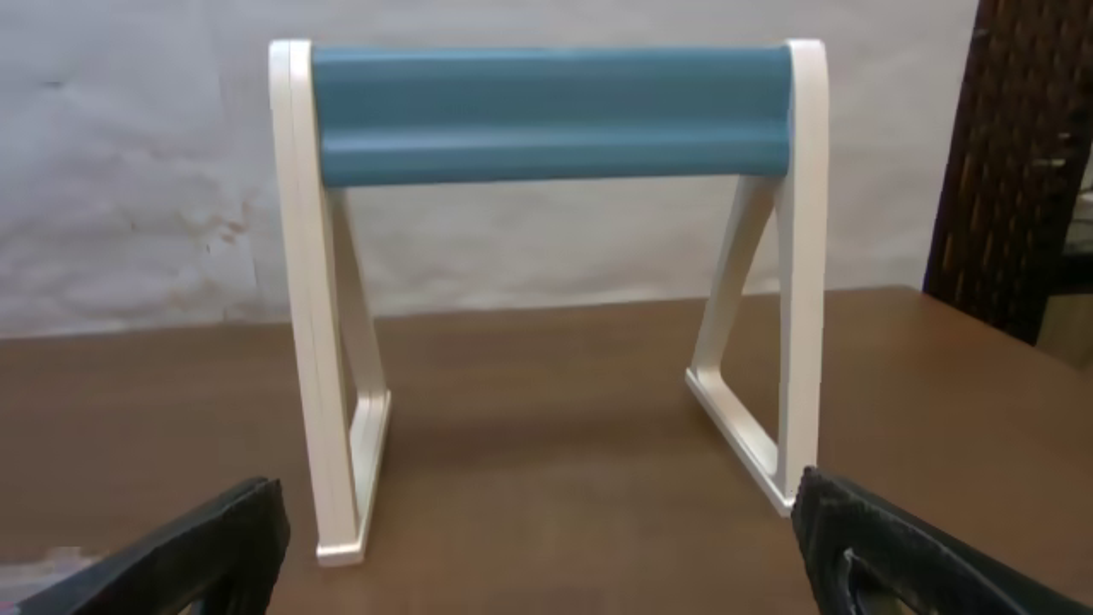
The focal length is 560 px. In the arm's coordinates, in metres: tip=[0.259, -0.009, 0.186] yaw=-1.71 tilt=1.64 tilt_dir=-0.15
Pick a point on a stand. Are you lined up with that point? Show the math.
Stand: at (554, 117)
Spot straight below the gripper: below the image
Gap right in the image ≈ 0.002 m
Gap up in the image ≈ 0.243 m
Image right, in the arm's axes = (cos(yaw), sin(yaw)) = (cos(-1.71), sin(-1.71)) = (-0.139, -0.990)
Image up, in the arm's axes = (-sin(yaw), cos(yaw)) = (0.990, -0.139)
Move = gap right × image right + gap up × image up = 0.002 × (-0.139, -0.990) + 0.243 × (0.990, -0.139) = (0.240, -0.036) m
Target = tip + move = (0.259, -0.009) + (0.240, -0.036) = (0.499, -0.045) m
Length of the move = √(0.240² + (-0.036)²) = 0.243 m
Lined up (within 0.02 m)? 0.243 ≥ 0.02, so no
